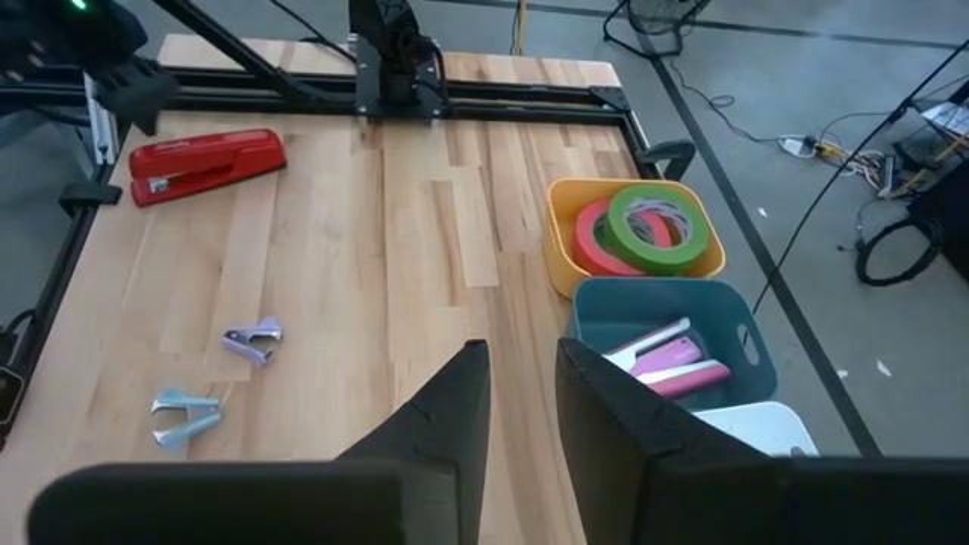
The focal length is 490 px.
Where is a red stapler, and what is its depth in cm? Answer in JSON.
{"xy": [183, 167], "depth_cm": 58.4}
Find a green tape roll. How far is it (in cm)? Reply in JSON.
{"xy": [657, 259], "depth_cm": 55.4}
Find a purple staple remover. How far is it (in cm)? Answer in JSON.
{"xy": [267, 330], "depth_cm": 50.9}
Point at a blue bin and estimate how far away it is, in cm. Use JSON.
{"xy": [624, 308], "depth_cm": 56.9}
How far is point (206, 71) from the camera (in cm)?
71.0
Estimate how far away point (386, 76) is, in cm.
70.5
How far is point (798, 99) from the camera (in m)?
2.618
